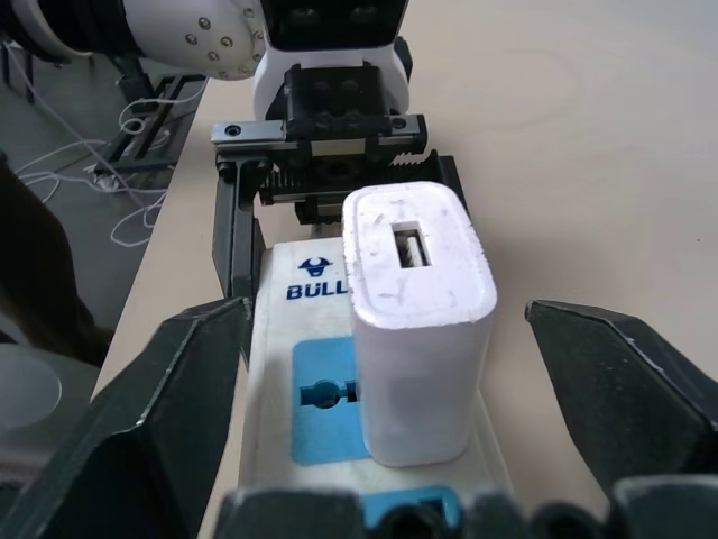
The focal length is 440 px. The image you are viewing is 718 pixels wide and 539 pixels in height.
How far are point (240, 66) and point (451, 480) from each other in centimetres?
21.3

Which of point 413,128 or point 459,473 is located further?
point 413,128

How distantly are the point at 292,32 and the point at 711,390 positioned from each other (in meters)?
0.142

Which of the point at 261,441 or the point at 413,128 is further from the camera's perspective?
the point at 413,128

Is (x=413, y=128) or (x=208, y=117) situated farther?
(x=208, y=117)

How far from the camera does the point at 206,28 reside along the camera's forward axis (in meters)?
0.208

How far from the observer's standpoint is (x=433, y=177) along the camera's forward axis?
0.175 meters

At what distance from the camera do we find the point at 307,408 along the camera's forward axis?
0.370ft

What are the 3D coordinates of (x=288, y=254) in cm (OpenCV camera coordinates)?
(-2.3, -0.5, 15.8)

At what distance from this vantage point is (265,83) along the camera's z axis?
0.563 ft

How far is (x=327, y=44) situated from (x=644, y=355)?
0.432ft

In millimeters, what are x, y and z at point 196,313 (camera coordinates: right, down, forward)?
(-29, 8, 82)

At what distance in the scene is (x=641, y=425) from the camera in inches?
2.65

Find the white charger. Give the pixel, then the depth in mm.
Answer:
[421,327], 81 mm

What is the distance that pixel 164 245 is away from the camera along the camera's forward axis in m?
0.223

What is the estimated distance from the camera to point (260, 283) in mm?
149

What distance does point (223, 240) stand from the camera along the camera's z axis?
149 mm

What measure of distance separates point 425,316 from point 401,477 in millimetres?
38
